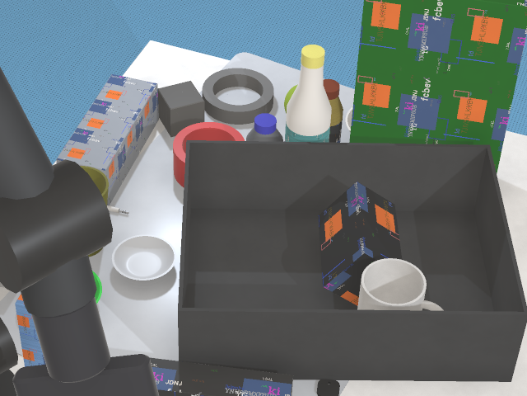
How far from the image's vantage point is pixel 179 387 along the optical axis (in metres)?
1.417

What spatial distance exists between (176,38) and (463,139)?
1848mm

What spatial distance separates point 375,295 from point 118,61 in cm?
193.2

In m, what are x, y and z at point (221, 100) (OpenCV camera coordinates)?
(-0.064, -0.148, 1.872)

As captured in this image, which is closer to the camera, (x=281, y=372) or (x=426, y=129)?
(x=281, y=372)

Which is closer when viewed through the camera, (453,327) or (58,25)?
(453,327)

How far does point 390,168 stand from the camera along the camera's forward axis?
1646 mm

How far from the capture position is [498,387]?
58.35 inches

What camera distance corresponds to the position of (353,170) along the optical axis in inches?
64.85

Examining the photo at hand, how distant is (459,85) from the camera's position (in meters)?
1.606

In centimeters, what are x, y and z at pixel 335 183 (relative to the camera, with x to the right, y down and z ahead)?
(9.7, -1.9, 166.3)

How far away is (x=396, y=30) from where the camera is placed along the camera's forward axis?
1.570 meters

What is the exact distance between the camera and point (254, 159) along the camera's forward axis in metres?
1.632

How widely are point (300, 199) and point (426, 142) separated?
0.621ft

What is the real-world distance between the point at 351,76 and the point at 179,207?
5.505 ft

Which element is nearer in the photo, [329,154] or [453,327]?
[453,327]

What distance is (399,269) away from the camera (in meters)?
1.493

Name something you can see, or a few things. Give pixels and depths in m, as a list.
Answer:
- box [356,238]: 1.523 m
